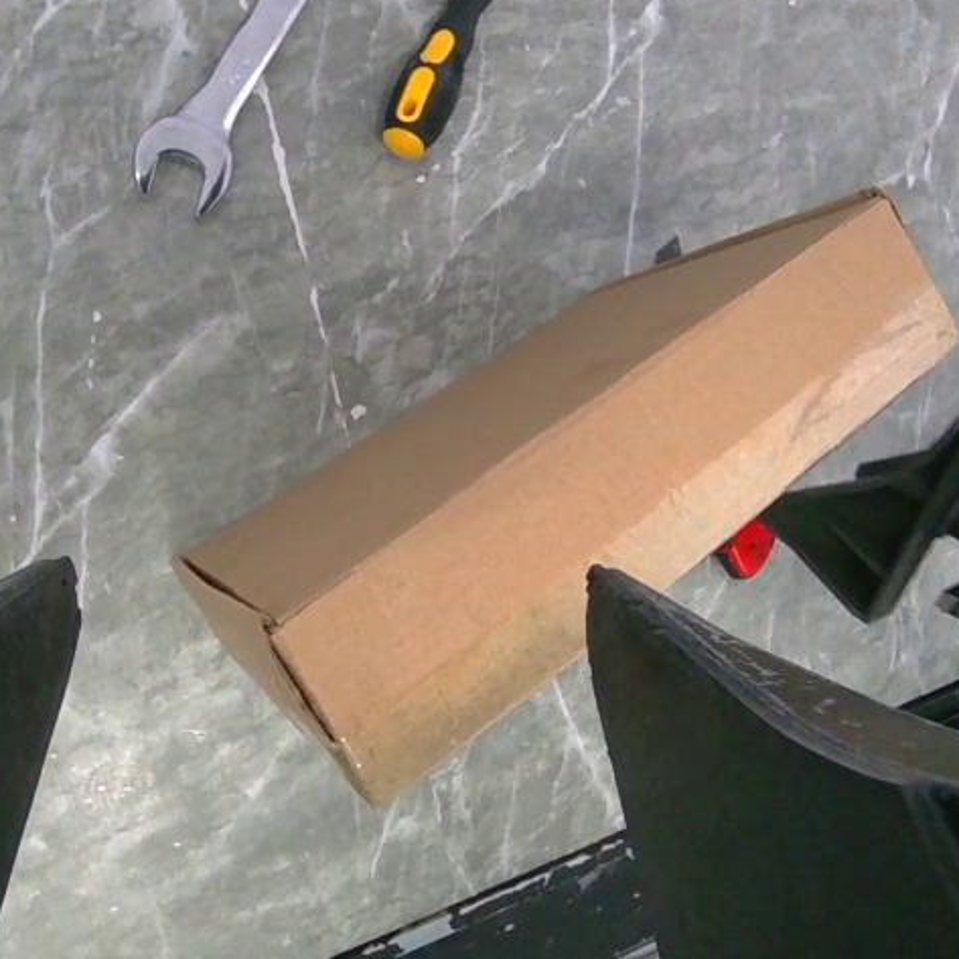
Tap the screwdriver seen at (428, 78) on its left side, camera view. Does the screwdriver seen at (428, 78) end up closer or farther, relative to the wrench seen at (191, 132)?
a) farther b) closer
-> a
Which side of the frame should the arm head for if it wants to avoid the wrench seen at (191, 132): right or left?
a) left b) right
-> b
